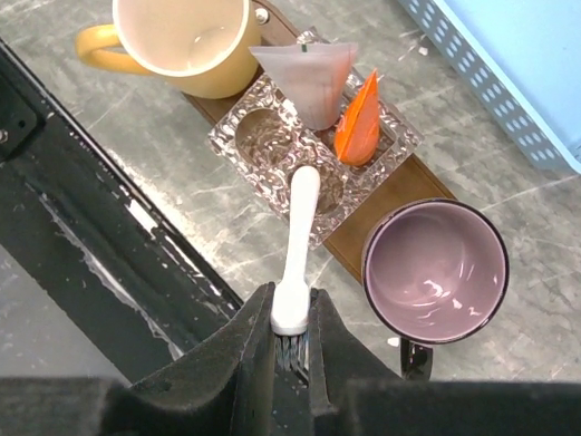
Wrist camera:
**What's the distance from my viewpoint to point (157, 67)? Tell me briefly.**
Point (157, 67) is at a depth of 31cm.

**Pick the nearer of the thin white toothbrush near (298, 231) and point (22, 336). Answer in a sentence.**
Of the thin white toothbrush near (298, 231) and point (22, 336), the camera is closer to the thin white toothbrush near (298, 231).

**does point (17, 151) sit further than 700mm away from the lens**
Nope

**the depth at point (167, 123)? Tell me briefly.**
Point (167, 123) sits 43cm from the camera.

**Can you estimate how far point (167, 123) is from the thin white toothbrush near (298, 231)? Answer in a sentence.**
Measured in 3D, the distance from the thin white toothbrush near (298, 231) to point (167, 123) is 30cm.

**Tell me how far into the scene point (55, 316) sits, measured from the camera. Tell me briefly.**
Looking through the camera, point (55, 316) is about 44cm away.

